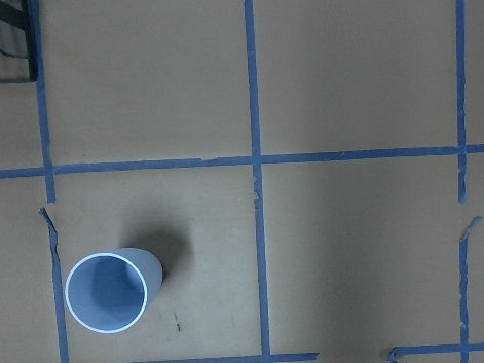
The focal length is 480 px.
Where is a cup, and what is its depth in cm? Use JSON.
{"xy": [113, 285], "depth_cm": 54.9}
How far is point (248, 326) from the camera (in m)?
0.572
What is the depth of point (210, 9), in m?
0.539
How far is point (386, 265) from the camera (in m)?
0.569
